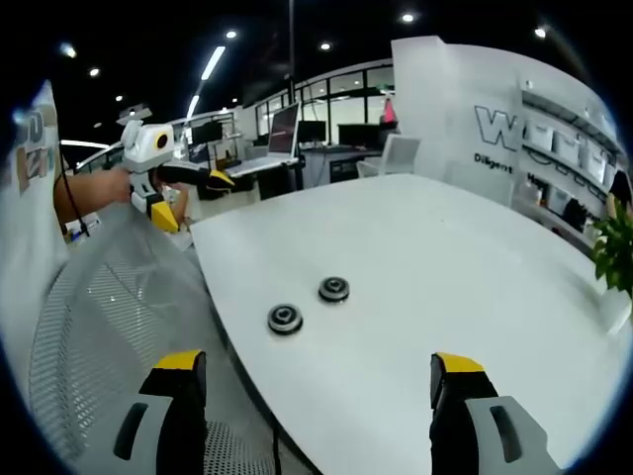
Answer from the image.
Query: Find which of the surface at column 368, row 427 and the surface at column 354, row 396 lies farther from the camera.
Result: surface at column 354, row 396
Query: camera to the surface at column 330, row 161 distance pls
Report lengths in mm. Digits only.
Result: 1983
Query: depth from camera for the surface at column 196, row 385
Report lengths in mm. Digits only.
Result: 69
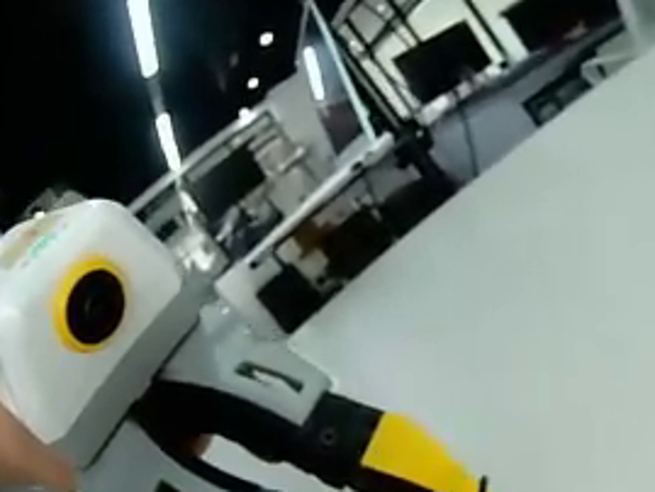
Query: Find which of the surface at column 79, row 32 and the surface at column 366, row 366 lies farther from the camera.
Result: surface at column 79, row 32
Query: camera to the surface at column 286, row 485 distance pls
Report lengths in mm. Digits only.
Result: 294
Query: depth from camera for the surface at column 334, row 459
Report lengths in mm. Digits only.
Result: 148
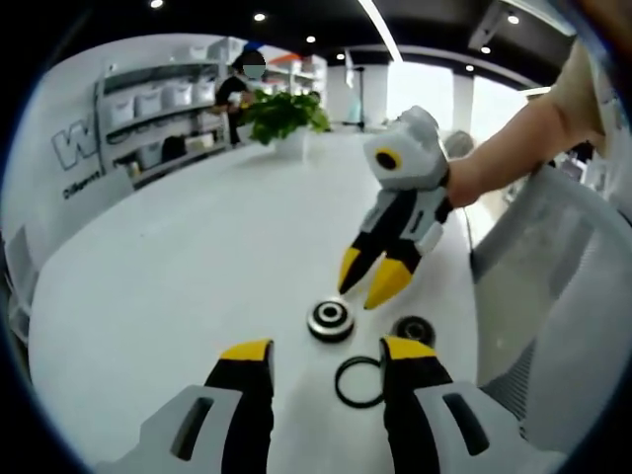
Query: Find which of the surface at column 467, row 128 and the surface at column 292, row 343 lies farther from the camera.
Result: surface at column 467, row 128
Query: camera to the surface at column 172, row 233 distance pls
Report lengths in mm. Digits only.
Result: 339
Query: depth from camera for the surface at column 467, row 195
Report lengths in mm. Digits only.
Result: 205
